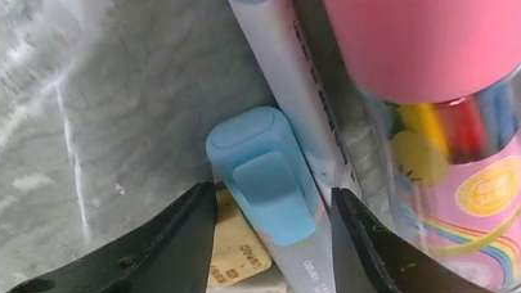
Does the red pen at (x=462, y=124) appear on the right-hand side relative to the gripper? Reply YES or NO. YES
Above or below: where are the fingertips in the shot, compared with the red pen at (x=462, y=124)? below
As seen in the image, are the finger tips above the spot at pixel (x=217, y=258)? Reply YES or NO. YES
